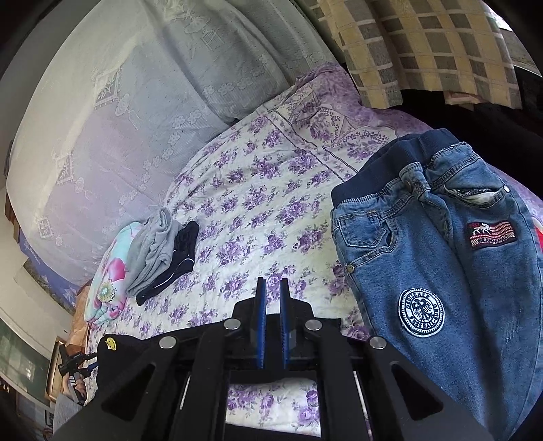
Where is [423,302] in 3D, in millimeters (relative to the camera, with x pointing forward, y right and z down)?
(149, 139, 65)

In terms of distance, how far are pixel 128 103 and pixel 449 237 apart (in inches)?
36.48

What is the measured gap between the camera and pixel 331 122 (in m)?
0.47

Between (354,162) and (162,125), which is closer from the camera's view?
(354,162)

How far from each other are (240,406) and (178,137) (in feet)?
2.46

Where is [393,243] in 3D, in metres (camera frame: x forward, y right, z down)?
(0.205, 0.133, 0.014)

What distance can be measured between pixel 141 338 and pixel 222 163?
1.854 ft

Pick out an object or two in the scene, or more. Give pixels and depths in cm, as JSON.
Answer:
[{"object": "jeans", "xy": [437, 251], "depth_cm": 16.9}]

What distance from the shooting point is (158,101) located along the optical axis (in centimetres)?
53.2

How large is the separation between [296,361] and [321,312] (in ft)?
0.63

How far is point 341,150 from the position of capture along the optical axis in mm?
447

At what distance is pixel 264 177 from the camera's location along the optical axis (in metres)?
0.54

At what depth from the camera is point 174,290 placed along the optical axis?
0.47 metres

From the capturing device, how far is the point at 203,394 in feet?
0.14

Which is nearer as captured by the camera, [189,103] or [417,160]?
[417,160]

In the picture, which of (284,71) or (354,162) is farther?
(284,71)

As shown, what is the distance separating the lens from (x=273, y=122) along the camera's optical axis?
0.53 metres

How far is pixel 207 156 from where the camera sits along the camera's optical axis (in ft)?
2.13
